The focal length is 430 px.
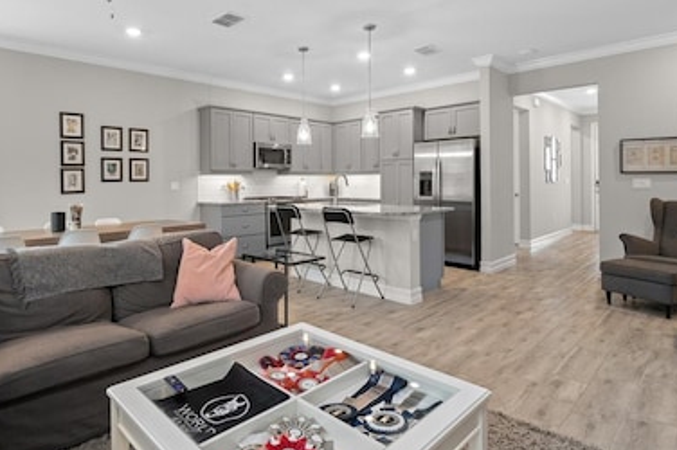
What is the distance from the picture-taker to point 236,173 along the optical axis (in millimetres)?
6668

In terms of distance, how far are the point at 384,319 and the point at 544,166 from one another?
5889 millimetres

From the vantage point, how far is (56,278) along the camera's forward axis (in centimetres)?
225

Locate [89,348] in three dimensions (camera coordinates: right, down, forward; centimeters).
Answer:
(-121, 58, 200)

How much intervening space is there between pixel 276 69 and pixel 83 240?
368 centimetres

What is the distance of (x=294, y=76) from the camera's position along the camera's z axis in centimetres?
634

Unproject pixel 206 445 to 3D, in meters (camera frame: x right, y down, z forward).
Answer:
(-0.43, 0.68, 1.36)

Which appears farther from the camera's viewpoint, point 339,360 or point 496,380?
point 496,380

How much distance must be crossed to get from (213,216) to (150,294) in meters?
3.67

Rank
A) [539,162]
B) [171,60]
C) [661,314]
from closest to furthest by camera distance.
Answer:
1. [661,314]
2. [171,60]
3. [539,162]

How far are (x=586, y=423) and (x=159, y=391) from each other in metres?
2.10

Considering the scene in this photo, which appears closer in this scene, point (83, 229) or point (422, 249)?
point (83, 229)

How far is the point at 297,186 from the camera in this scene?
26.4 ft

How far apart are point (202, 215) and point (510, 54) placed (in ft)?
15.6

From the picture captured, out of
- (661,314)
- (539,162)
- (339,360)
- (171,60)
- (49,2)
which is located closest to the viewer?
(339,360)

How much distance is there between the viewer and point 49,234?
3.61 m

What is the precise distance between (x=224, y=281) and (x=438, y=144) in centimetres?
448

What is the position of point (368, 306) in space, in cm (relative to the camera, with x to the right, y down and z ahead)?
(25, 78, 435)

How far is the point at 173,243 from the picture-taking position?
2.88m

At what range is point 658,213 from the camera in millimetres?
4806

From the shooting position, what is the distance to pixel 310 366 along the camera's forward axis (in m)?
1.94

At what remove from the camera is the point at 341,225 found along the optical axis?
489 cm
